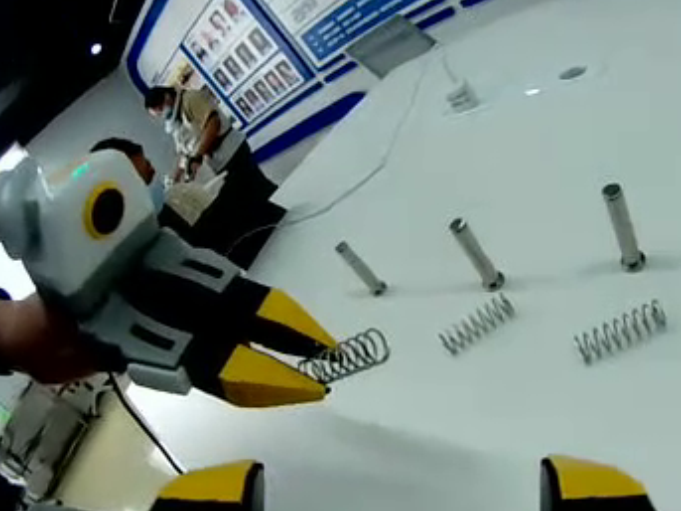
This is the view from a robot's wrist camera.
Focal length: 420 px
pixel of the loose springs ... (479, 323)
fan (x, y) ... not visible
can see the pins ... true
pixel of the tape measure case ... not visible
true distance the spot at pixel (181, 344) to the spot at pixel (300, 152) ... 366.5 cm
